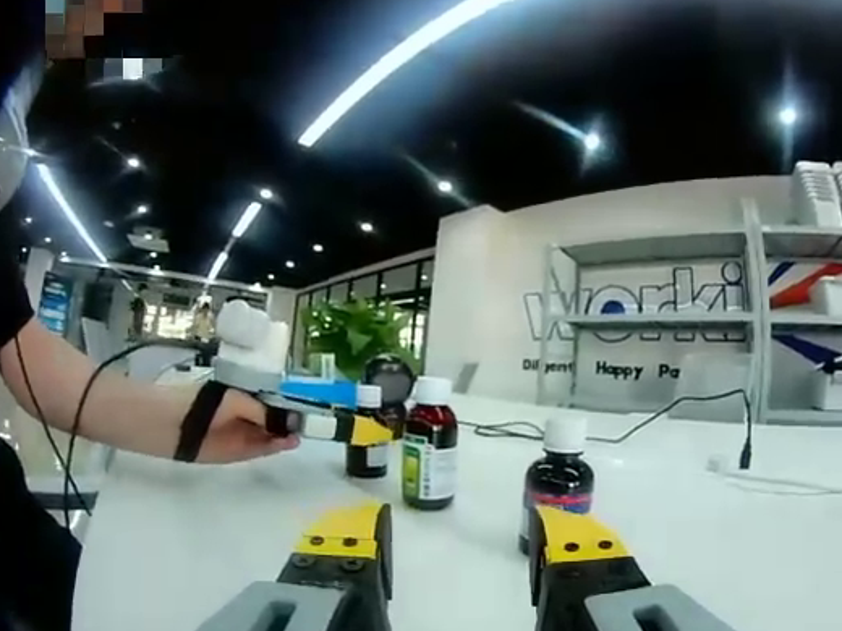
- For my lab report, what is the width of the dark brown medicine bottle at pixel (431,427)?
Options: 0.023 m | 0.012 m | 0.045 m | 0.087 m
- 0.045 m
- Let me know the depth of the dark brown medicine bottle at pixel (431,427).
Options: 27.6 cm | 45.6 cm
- 27.6 cm
